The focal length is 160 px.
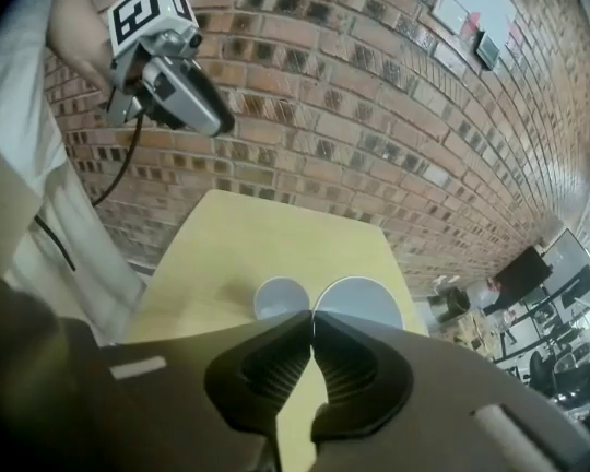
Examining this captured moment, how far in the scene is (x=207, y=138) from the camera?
1.233 ft

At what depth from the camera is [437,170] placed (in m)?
0.401

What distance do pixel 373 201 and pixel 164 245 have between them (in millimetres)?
935

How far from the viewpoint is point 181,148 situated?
15.31 inches

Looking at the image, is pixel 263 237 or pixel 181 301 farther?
pixel 263 237

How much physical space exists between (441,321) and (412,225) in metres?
1.321

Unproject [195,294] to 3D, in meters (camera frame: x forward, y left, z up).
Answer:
(0.275, 0.183, -0.106)

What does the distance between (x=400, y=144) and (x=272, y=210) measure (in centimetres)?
41.4

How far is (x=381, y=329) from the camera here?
0.072m

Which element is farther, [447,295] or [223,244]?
[447,295]

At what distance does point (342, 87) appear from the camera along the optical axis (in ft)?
0.929

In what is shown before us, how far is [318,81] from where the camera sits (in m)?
0.278

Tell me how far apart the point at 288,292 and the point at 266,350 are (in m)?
0.178

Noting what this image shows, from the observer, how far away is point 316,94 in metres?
0.299

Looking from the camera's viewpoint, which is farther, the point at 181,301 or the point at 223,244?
the point at 223,244

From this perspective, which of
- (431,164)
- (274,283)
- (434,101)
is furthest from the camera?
(431,164)

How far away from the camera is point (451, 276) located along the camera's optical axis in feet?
3.162

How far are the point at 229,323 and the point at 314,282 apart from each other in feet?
0.613

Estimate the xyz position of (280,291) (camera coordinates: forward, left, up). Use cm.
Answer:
(24.1, 2.3, -8.2)

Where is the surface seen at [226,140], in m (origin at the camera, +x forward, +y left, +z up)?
(0.382, 0.182, 0.246)

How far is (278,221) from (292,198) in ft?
0.330

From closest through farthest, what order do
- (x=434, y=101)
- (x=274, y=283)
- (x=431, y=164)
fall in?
(x=274, y=283)
(x=434, y=101)
(x=431, y=164)

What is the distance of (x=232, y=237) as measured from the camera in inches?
15.09
